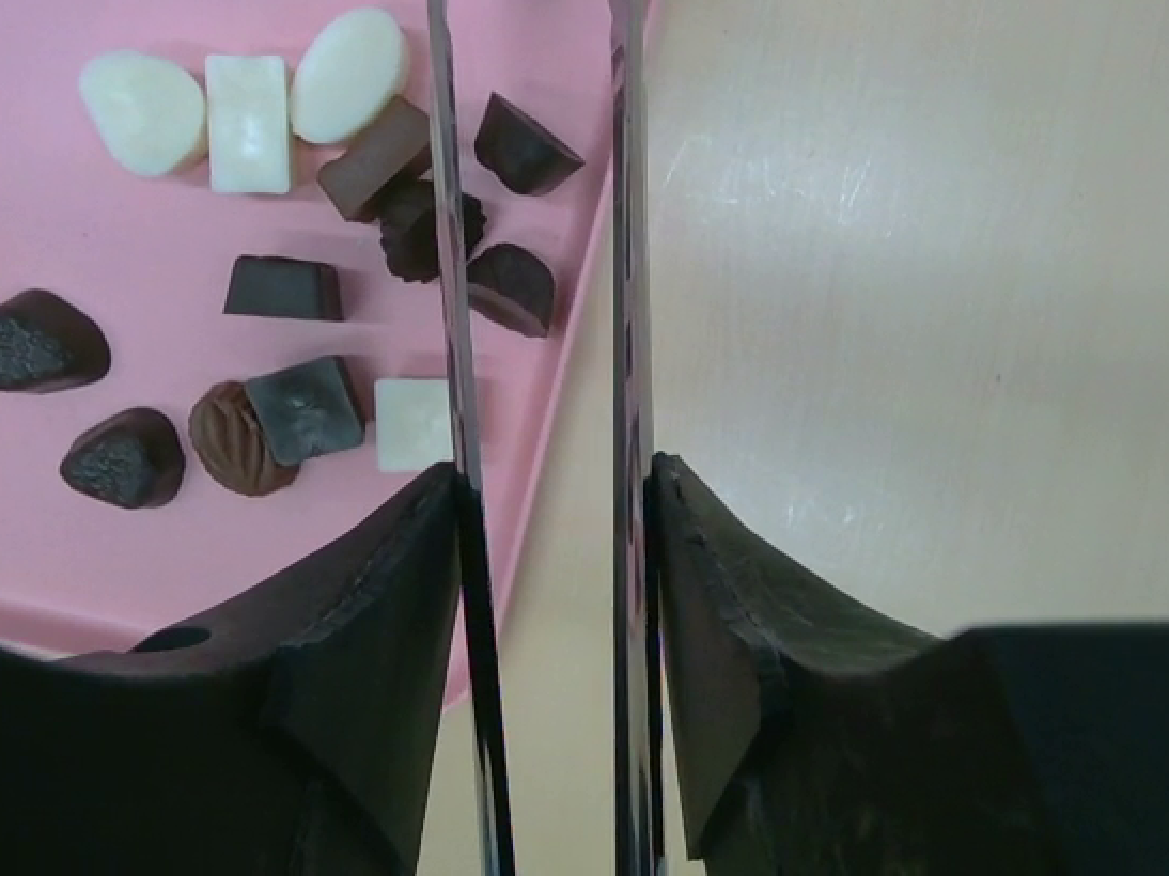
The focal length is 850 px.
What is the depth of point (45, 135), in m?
0.24
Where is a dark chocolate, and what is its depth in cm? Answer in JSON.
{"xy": [35, 342], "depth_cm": 23.1}
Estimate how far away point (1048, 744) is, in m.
0.03
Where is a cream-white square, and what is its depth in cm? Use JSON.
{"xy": [409, 404], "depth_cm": 23.4}
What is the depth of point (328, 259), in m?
0.24
